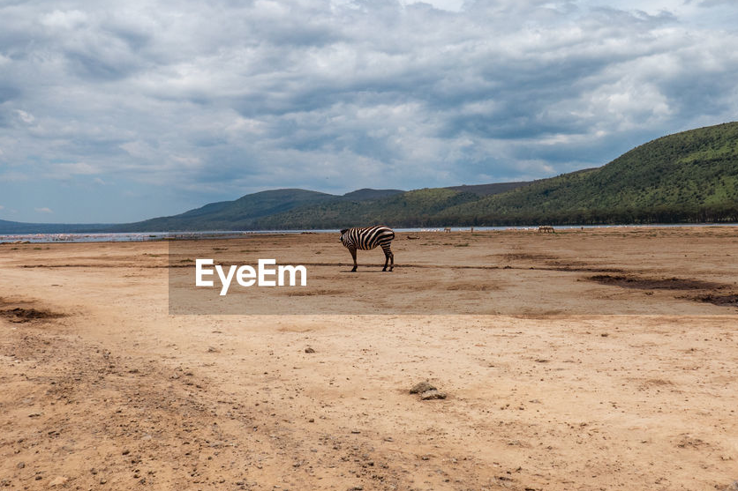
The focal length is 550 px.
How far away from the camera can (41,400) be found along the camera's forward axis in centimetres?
694

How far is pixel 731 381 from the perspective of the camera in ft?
26.8

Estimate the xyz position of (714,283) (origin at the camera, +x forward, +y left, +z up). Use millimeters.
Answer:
(19606, -11772, -1356)

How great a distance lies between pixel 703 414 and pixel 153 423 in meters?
6.58

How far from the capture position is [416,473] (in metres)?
5.19

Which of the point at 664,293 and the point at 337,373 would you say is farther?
the point at 664,293

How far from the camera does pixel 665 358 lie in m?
9.48

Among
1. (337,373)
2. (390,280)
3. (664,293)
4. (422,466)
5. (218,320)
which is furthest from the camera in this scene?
(390,280)

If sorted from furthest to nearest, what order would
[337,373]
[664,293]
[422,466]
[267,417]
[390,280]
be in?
[390,280] > [664,293] > [337,373] > [267,417] > [422,466]

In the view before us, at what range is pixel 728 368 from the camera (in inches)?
347

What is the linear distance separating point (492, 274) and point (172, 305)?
548 inches

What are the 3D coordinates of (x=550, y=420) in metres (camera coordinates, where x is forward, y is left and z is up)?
(6.64, -2.15, -2.10)

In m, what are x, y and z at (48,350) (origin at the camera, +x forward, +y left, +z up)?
(9.81, 5.94, -1.95)

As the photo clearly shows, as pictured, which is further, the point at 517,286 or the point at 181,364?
the point at 517,286

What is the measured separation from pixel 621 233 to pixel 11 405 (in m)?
68.0

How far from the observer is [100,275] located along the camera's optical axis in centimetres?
2565

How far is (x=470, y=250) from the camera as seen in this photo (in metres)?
40.9

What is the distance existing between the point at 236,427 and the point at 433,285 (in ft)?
50.3

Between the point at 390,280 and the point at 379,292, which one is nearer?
the point at 379,292

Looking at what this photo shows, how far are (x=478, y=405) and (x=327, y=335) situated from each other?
16.2 ft

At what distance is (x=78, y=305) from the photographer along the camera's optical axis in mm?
15198

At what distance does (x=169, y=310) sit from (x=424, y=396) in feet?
31.4

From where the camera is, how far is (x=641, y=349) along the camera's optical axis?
1013 centimetres
